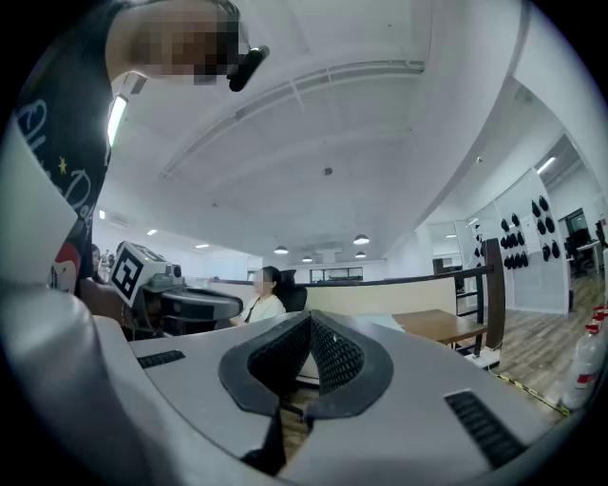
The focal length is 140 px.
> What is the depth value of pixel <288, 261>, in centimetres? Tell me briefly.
Looks like 693 centimetres.
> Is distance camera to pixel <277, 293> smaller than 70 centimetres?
no
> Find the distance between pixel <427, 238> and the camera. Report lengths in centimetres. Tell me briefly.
Around 291 centimetres.
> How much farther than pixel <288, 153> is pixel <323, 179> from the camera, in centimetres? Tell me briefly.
Just about 70 centimetres.
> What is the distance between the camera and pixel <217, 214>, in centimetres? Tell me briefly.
Around 381 centimetres.
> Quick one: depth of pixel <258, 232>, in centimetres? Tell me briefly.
It's 534 centimetres away.
